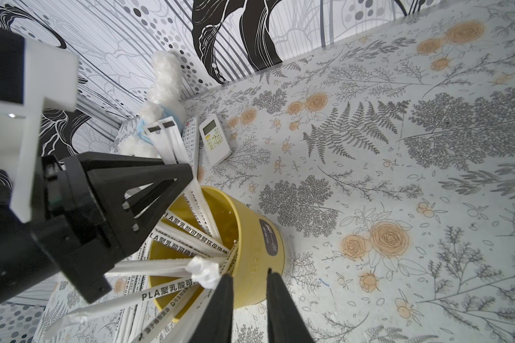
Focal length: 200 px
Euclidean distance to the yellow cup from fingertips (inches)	3.2
